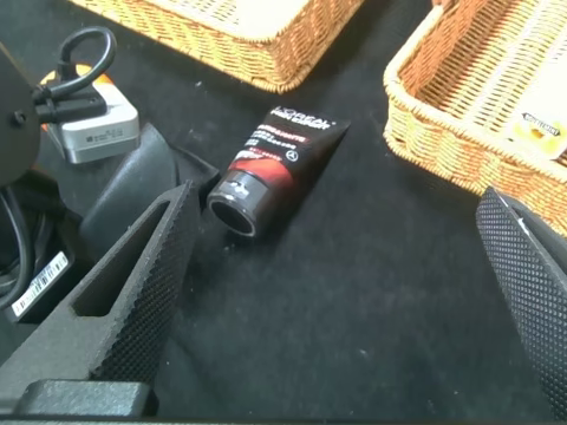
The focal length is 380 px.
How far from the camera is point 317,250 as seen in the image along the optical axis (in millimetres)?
293

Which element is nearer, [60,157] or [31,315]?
[31,315]

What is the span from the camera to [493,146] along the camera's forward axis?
22.3 cm

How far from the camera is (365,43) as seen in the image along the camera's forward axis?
360 mm

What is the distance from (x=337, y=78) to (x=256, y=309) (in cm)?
21.8

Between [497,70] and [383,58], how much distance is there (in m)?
0.099

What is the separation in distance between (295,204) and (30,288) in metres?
0.183

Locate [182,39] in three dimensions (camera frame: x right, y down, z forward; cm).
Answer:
(-10.0, -17.3, 39.2)

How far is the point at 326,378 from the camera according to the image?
10.08 inches

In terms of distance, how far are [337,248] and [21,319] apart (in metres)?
0.202

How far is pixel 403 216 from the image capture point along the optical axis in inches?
11.28

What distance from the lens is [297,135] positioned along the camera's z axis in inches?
12.44

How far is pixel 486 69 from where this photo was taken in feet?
1.037

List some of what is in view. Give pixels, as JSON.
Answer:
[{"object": "red band", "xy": [277, 159]}]

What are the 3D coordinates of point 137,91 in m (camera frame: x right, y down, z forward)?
(-0.150, -0.125, 0.408)

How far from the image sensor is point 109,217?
308mm

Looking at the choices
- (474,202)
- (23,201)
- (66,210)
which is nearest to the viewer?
(23,201)

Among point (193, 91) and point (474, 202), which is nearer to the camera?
point (474, 202)
